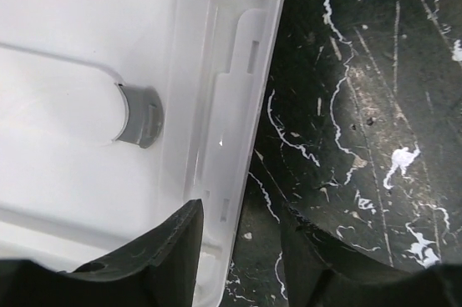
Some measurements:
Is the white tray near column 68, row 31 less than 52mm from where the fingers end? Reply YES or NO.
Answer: NO
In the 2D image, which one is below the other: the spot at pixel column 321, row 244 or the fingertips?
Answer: the spot at pixel column 321, row 244
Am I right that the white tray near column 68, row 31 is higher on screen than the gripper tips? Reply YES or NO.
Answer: YES
